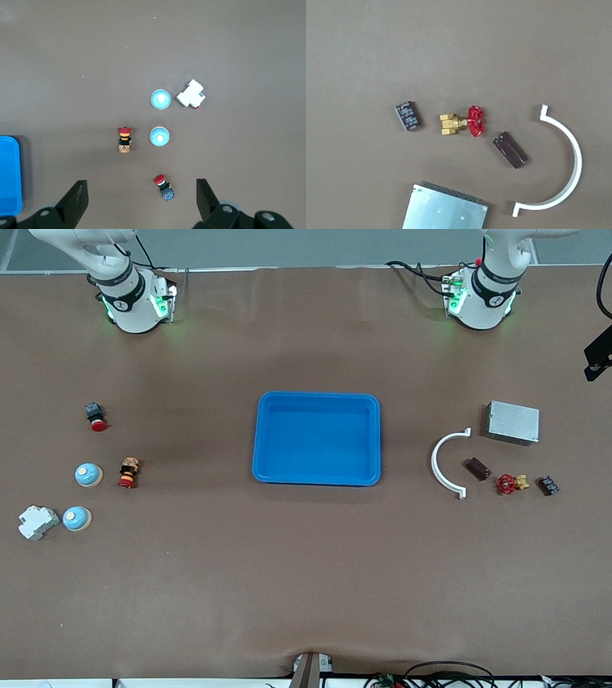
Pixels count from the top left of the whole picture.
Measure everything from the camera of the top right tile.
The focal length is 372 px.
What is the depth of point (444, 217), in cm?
62.7
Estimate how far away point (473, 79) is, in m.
0.638
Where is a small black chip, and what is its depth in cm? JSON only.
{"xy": [407, 115], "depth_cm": 63.0}
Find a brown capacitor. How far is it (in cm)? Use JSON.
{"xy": [510, 149], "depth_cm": 62.2}
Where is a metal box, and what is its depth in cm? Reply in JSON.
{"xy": [447, 219], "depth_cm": 62.8}
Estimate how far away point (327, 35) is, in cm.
64.3
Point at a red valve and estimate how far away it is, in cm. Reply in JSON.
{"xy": [464, 123], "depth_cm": 62.6}
